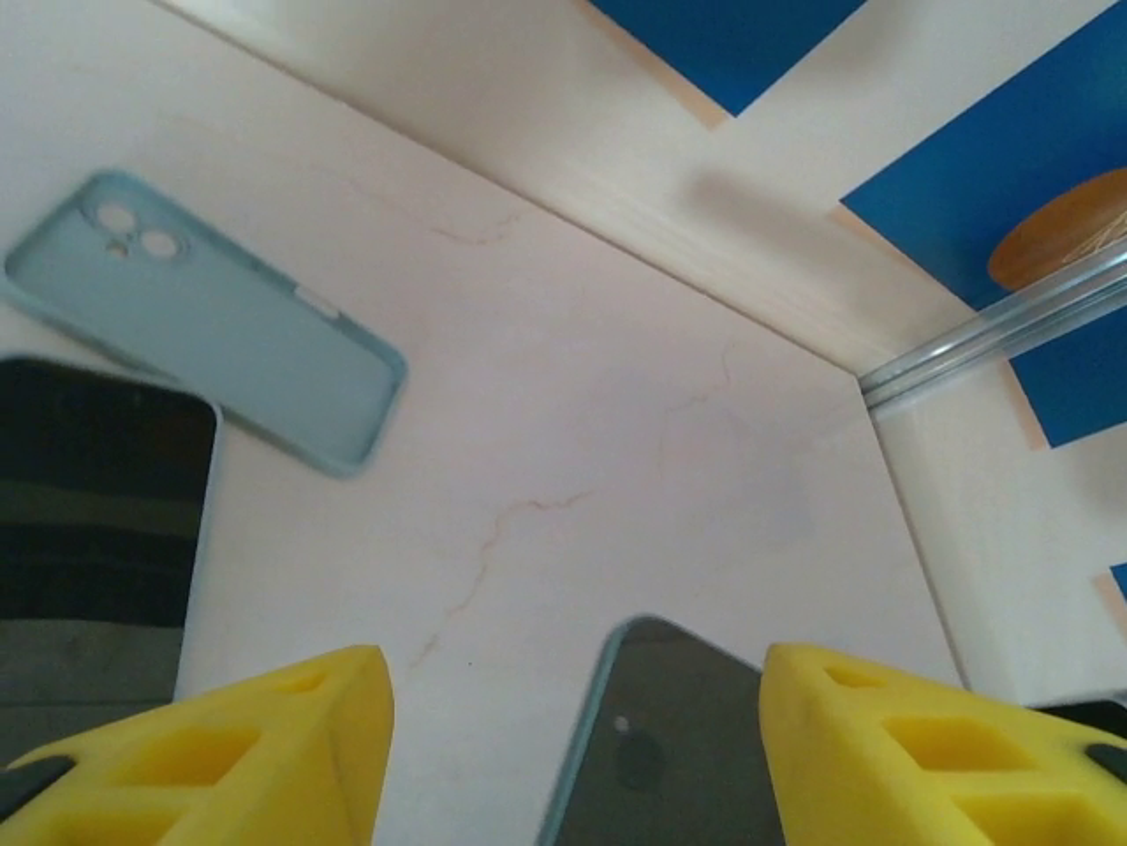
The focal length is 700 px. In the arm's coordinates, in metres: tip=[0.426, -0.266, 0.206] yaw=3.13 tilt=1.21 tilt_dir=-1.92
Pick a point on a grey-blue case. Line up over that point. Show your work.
Grey-blue case: at (124, 268)
Spot straight below the gripper: (169, 818)
Error right in the picture ≈ -0.077 m
Error up in the picture ≈ 0.184 m
Picture right, in the arm's axes = (cos(yaw), sin(yaw)) = (cos(3.13), sin(3.13)) = (-1.000, 0.012)
Picture up, in the arm's axes = (-sin(yaw), cos(yaw)) = (-0.012, -1.000)
Move = error right × picture right + error up × picture up = -0.077 × (-1.000, 0.012) + 0.184 × (-0.012, -1.000) = (0.075, -0.185) m
Target = tip + move = (0.426, -0.266) + (0.075, -0.185) = (0.501, -0.451) m
Length of the move = √(0.075² + (-0.185)²) = 0.200 m
Lined up to begin with (within 0.02 m)? 0.200 ≥ 0.02, so no
